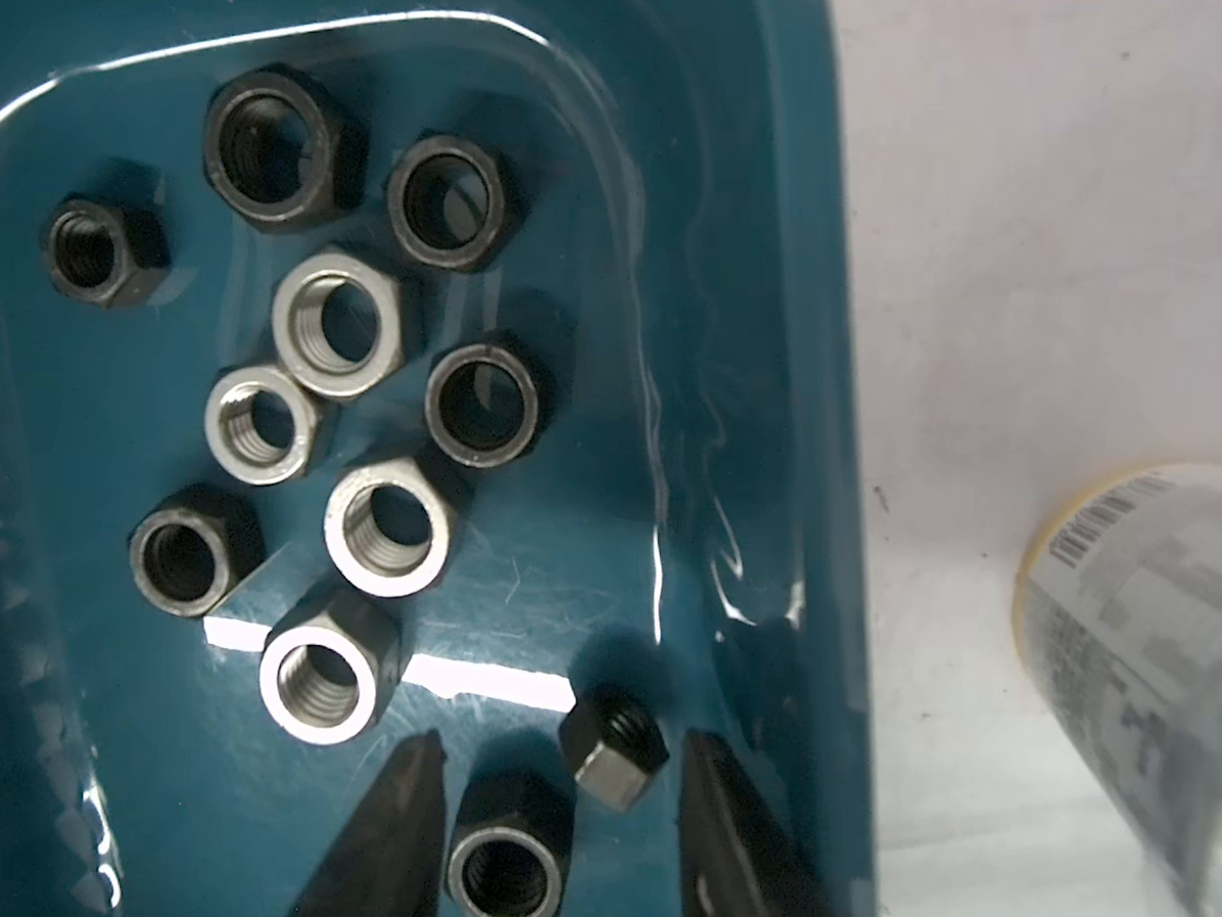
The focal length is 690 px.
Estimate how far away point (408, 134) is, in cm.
12.1
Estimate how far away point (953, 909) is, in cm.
13.5
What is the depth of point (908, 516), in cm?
12.4
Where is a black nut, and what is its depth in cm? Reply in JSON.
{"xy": [283, 139], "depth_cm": 11.9}
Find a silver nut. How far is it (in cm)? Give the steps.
Pixel: (324, 369)
Edges: (272, 324), (403, 324)
Size in pixels = 403 - 272 = 131 px
Actual size ~ 2.3 cm
Distance = focal length * actual size / size in pixels = 690 * 2.3 / 131 = 12.1 cm
